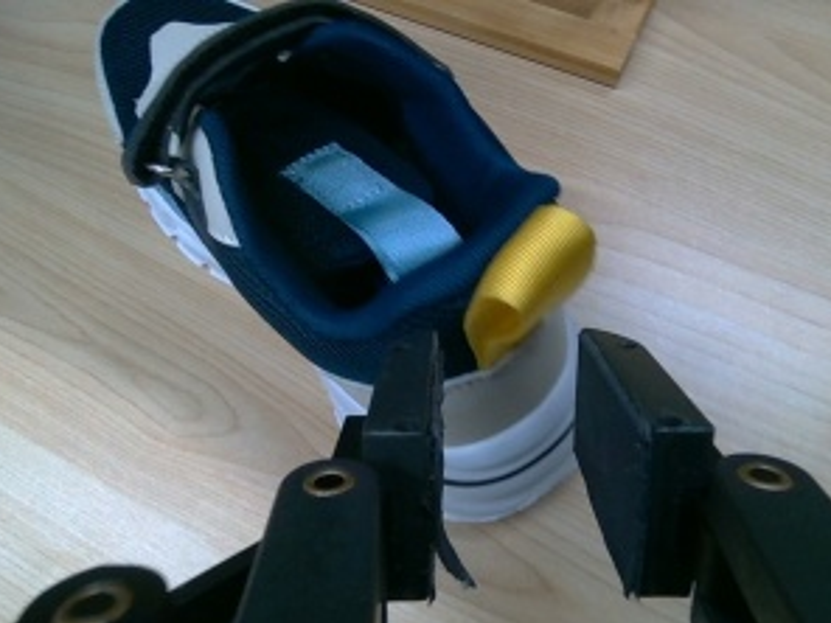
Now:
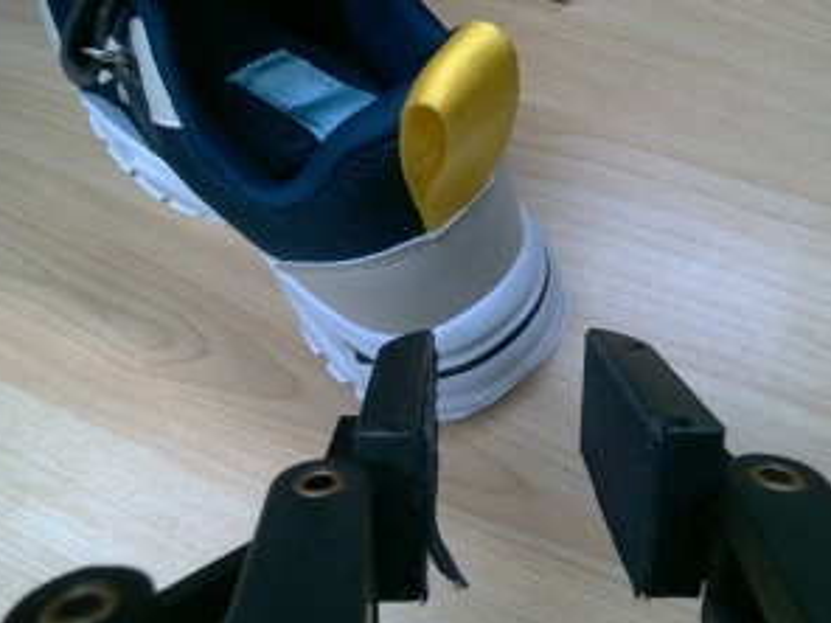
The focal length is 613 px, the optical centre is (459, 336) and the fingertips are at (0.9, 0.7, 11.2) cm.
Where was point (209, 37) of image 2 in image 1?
[261, 125]
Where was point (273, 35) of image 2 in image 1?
[326, 124]
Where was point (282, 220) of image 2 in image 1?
[336, 349]
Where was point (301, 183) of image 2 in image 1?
[361, 322]
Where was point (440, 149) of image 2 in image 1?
[505, 323]
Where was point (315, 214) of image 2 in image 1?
[371, 352]
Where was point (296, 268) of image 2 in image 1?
[344, 383]
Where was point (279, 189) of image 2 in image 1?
[336, 319]
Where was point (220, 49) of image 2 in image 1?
[272, 139]
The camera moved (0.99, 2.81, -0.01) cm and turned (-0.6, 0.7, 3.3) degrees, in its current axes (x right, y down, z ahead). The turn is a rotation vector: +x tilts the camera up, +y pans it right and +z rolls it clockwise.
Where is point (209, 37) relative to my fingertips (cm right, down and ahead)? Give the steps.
Match in image 1: (261, 125)
Lens distortion: small
Corrected for the turn = (261, 125) rotated by (0.6, -0.7, -3.3) degrees = (240, 129)
Parallax in y = 129 - 37 = 92 px
Pixels from centre = 129 - 336 = -207 px
Depth = (focal length * move down - pixels from centre * move ahead) / parallax = (613 * 2.81 - (-207) * (-0.01)) / 92 = (1722.53 - 2.07) / 92 = 1720.46 / 92 = 18.7 cm
Right of the camera = (x - centre x) * depth / focal length = (209 - 459) * 18.7 / 613 = -7.6 cm
Down from the camera = (y - centre y) * depth / focal length = (37 - 336) * 18.7 / 613 = -9.1 cm
Offset = (right, down, depth) - fingertips = (-7.6, -9.1, 18.7) - (0.9, 0.7, 11.2) = (-8.5, -9.8, 7.5) cm
Between the fingers? no
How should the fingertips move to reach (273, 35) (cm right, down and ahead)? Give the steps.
Match in image 1: (326, 124)
Lens distortion: small
Corrected for the turn = (326, 124) rotated by (0.6, -0.7, -3.3) degrees = (305, 124)
Parallax in y = 124 - 35 = 89 px
Pixels from centre = 124 - 336 = -212 px
Depth = (focal length * move down - pixels from centre * move ahead) / parallax = (613 * 2.81 - (-212) * (-0.01)) / 89 = (1722.53 - 2.12) / 89 = 1720.41 / 89 = 19.3 cm
Right of the camera = (x - centre x) * depth / focal length = (273 - 459) * 19.3 / 613 = -5.9 cm
Down from the camera = (y - centre y) * depth / focal length = (35 - 336) * 19.3 / 613 = -9.5 cm
Offset = (right, down, depth) - fingertips = (-5.9, -9.5, 19.3) - (0.9, 0.7, 11.2) = (-6.8, -10.2, 8.1) cm
Between the fingers? no
